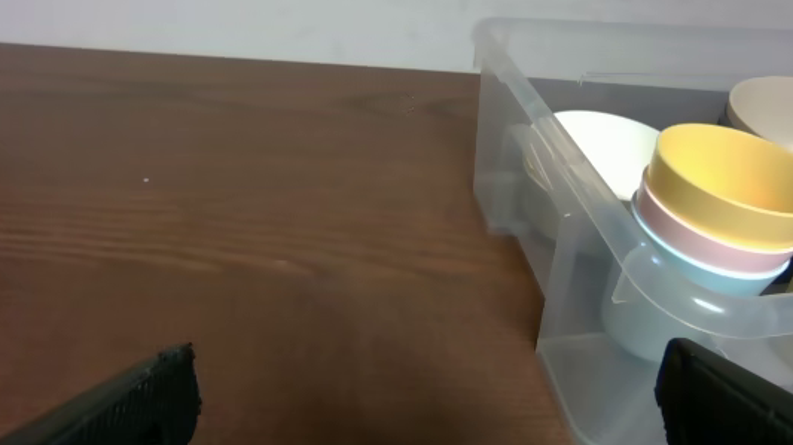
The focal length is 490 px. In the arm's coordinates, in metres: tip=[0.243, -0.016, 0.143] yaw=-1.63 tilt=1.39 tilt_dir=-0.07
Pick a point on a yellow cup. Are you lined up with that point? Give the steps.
Yellow cup: pixel (735, 180)
Spot straight below the gripper: below the image
Offset right in the image: about 0.162 m
Offset up in the image: about 0.141 m
Image right, in the arm's axes = (cos(yaw), sin(yaw)) = (cos(-1.63), sin(-1.63)) = (-0.059, -0.998)
Image up, in the arm's axes = (-sin(yaw), cos(yaw)) = (0.998, -0.059)
Move = offset right * image right + offset up * image up = 0.162 * (-0.059, -0.998) + 0.141 * (0.998, -0.059) = (0.131, -0.170) m
Goal = tip + move = (0.243, -0.016) + (0.131, -0.170) = (0.374, -0.186) m
Distance to move = sqrt(0.131^2 + (-0.170)^2) = 0.215 m
Lined up (within 0.02 m)? 0.215 >= 0.02, so no
